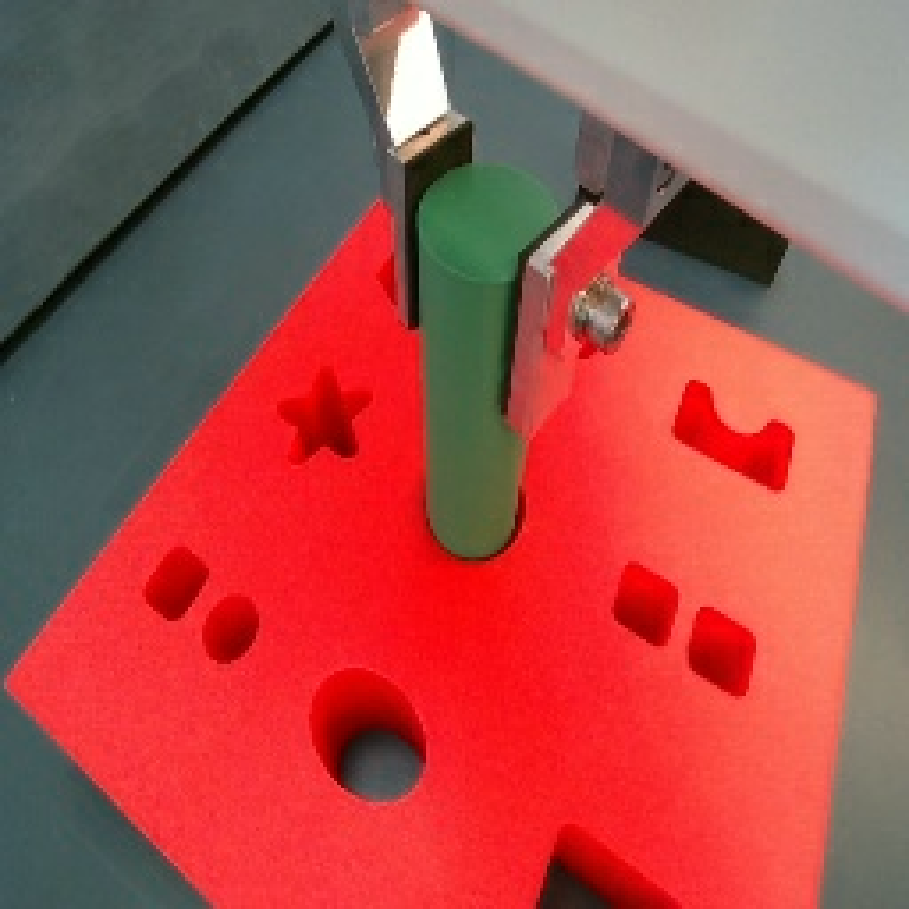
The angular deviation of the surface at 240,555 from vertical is 90 deg.
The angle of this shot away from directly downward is 35 deg.
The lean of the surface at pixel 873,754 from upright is 90 deg.
